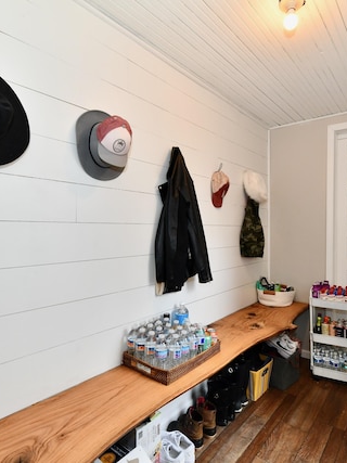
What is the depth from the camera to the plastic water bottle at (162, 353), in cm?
142.7
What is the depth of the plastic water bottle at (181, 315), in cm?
175.0
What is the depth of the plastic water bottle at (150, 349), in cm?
145.0
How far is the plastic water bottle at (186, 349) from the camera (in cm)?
149.7
